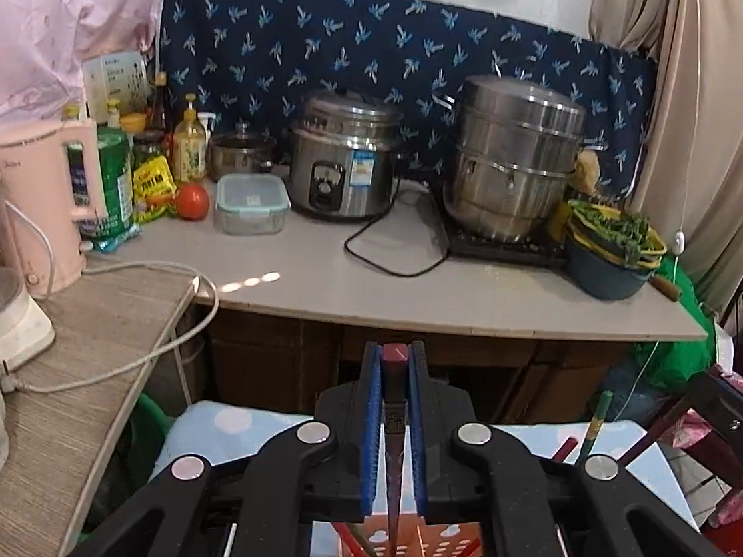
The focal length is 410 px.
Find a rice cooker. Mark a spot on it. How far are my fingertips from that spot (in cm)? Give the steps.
Where the fingertips would meet: pixel (393, 353), depth ~ 13.1 cm
Rice cooker: pixel (346, 137), depth ~ 80.9 cm
Forward = object depth - fingertip depth = 80.9 - 13.1 = 67.8 cm
Right of the fingertips ~ -9.7 cm
Down from the fingertips ~ -25.5 cm
Total distance = sqrt(forward**2 + right**2 + down**2) = sqrt(67.8**2 + (-9.7)**2 + (-25.5)**2) = 73.1 cm
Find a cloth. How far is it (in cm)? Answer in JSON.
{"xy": [739, 167], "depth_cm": 95.2}
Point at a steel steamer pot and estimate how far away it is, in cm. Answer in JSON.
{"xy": [517, 140], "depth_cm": 74.0}
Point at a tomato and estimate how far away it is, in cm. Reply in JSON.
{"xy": [191, 200], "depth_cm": 77.6}
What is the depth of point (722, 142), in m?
0.925
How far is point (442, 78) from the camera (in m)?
1.018
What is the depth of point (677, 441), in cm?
82.2
